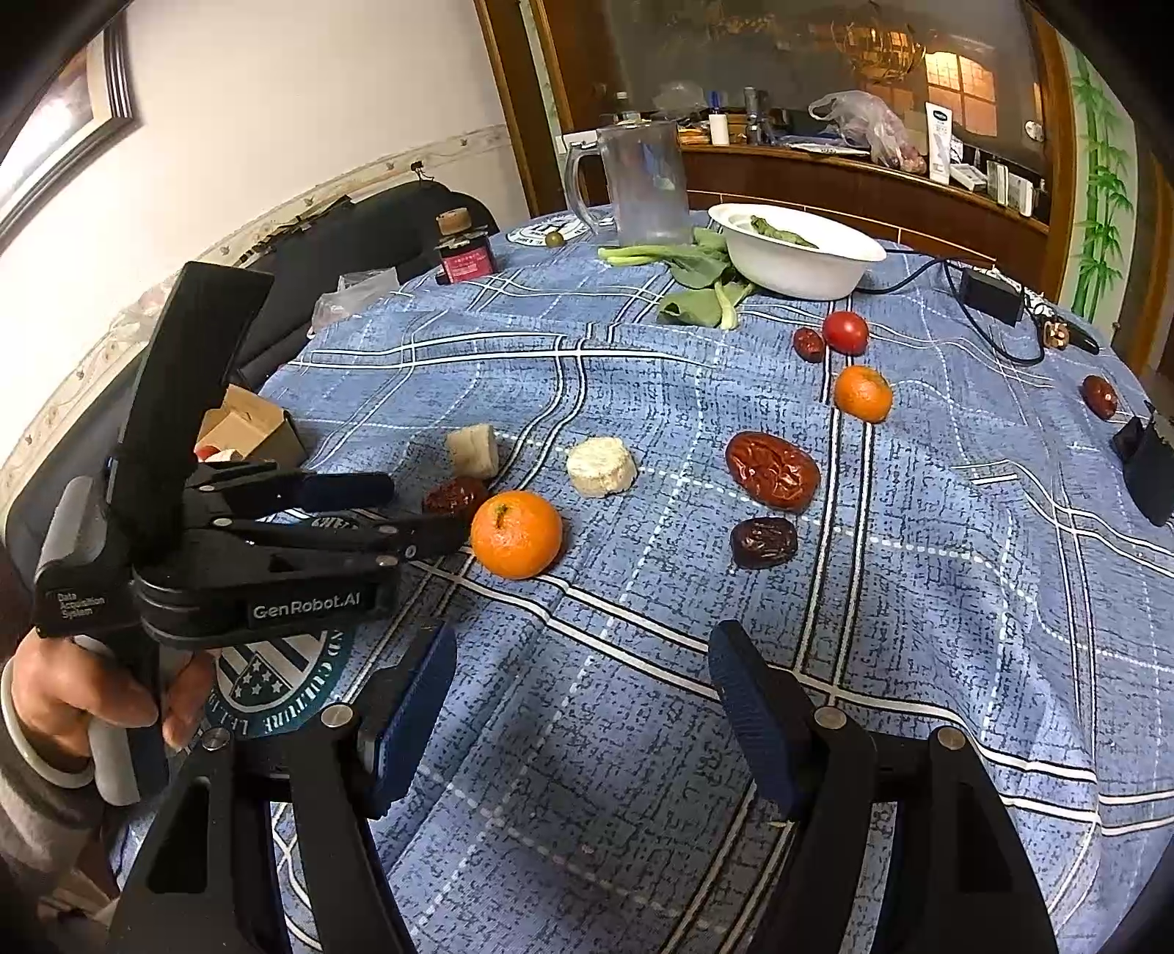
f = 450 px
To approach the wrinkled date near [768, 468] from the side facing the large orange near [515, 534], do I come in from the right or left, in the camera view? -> left
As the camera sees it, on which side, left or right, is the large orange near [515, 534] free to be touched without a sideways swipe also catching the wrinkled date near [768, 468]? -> left
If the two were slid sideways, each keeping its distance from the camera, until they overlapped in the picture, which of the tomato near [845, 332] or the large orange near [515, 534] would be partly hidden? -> the tomato
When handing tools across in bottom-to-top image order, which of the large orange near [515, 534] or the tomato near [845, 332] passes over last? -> the tomato
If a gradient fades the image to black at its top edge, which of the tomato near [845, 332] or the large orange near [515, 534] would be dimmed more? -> the tomato
